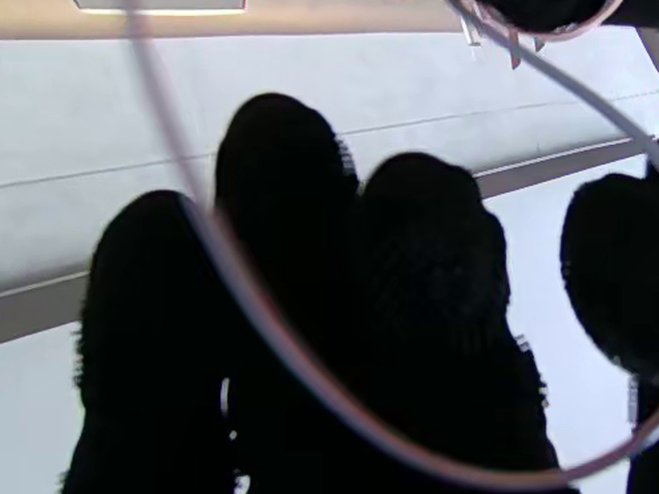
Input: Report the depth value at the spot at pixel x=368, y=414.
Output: approx. 3.5 inches
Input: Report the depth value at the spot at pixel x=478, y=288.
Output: approx. 3.5 inches
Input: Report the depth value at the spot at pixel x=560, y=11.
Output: approx. 5.0 inches
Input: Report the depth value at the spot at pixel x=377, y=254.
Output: approx. 3.6 inches
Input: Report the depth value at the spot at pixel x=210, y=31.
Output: approx. 22.2 inches
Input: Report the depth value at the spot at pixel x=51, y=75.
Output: approx. 19.6 inches
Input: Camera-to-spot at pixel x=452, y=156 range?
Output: approx. 27.7 inches
